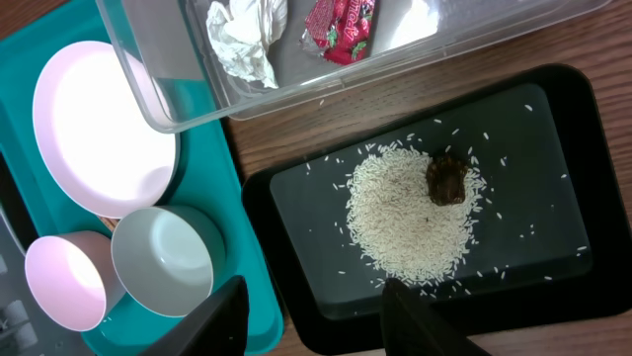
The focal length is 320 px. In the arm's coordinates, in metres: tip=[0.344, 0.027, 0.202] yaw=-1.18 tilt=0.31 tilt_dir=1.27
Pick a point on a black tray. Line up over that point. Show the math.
Black tray: pixel (554, 146)
Going straight down, the gripper lands at: (369, 165)
Gap right in the picture ≈ 0.142 m
Gap up in the picture ≈ 0.022 m
Picture right, in the arm's axes = (cos(yaw), sin(yaw)) = (cos(-1.18), sin(-1.18)) = (0.381, -0.925)
Picture up, in the arm's axes = (-sin(yaw), cos(yaw)) = (0.925, 0.381)
Move = gap right × picture right + gap up × picture up = 0.142 × (0.381, -0.925) + 0.022 × (0.925, 0.381) = (0.074, -0.123) m
Goal = tip + move = (0.344, 0.027) + (0.074, -0.123) = (0.418, -0.096) m
Length of the move = √(0.074² + (-0.123)²) = 0.144 m
Lined up already (within 0.02 m)? 0.144 ≥ 0.02, so no
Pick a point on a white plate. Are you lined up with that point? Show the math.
White plate: pixel (111, 158)
Going straight down, the gripper lands at: (369, 165)
Gap right in the picture ≈ -0.290 m
Gap up in the picture ≈ -0.007 m (measured in the arm's xy plane; from this camera angle, the point appears above the landing spot)
Picture right, in the arm's axes = (cos(yaw), sin(yaw)) = (cos(-1.18), sin(-1.18)) = (0.381, -0.925)
Picture up, in the arm's axes = (-sin(yaw), cos(yaw)) = (0.925, 0.381)
Move = gap right × picture right + gap up × picture up = -0.290 × (0.381, -0.925) + (-0.007) × (0.925, 0.381) = (-0.117, 0.266) m
Goal = tip + move = (0.344, 0.027) + (-0.117, 0.266) = (0.227, 0.293) m
Length of the move = √((-0.117)² + 0.266²) = 0.291 m
Lined up (within 0.02 m)? 0.291 ≥ 0.02, so no
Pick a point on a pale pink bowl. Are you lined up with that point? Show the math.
Pale pink bowl: pixel (77, 291)
Going straight down, the gripper lands at: (369, 165)
Gap right in the picture ≈ -0.349 m
Gap up in the picture ≈ -0.173 m
Picture right, in the arm's axes = (cos(yaw), sin(yaw)) = (cos(-1.18), sin(-1.18)) = (0.381, -0.925)
Picture up, in the arm's axes = (-sin(yaw), cos(yaw)) = (0.925, 0.381)
Move = gap right × picture right + gap up × picture up = -0.349 × (0.381, -0.925) + (-0.173) × (0.925, 0.381) = (-0.293, 0.257) m
Goal = tip + move = (0.344, 0.027) + (-0.293, 0.257) = (0.051, 0.284) m
Length of the move = √((-0.293)² + 0.257²) = 0.390 m
Lined up (within 0.02 m)? 0.390 ≥ 0.02, so no
